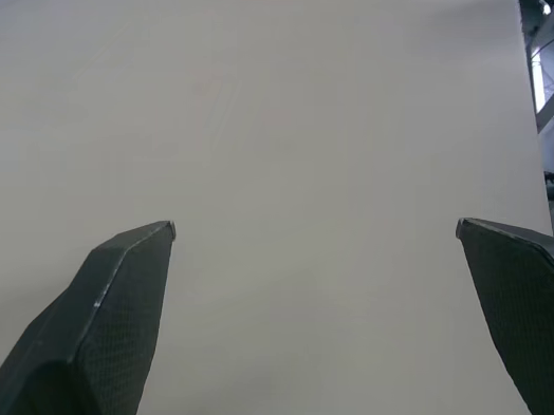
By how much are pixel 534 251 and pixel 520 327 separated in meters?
0.015

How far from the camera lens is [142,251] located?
8.0 cm

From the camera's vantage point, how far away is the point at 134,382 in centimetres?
7.2

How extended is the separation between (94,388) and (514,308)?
7.4 centimetres

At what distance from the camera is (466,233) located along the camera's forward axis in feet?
0.323

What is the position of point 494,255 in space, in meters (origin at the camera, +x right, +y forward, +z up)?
(0.045, 0.087, -0.010)

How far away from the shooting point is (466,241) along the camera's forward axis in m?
0.099

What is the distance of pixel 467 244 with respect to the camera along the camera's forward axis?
9.8 centimetres

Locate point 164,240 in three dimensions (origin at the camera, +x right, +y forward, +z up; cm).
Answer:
(-2.5, 9.4, -0.7)

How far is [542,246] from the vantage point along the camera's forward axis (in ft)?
0.241

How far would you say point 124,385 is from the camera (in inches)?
2.66

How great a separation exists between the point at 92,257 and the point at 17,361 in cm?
2.1

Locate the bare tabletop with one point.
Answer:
(281, 107)

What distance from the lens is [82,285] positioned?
65mm
